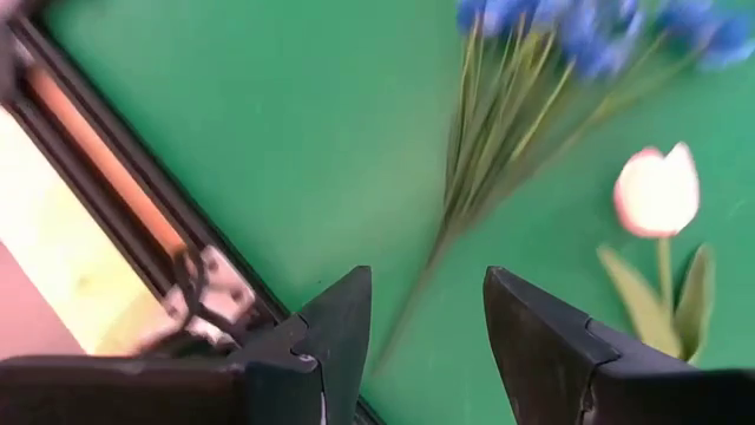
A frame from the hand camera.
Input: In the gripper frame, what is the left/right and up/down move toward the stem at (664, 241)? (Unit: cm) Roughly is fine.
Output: Shift 16 centimeters to the right and 4 centimeters down.
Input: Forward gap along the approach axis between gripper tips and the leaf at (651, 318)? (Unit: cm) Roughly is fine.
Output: 9 centimeters along the approach axis.
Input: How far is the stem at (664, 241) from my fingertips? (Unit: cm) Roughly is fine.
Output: It measures 20 centimeters.
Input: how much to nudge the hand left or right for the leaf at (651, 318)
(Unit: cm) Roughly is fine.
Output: 15 centimeters to the right.
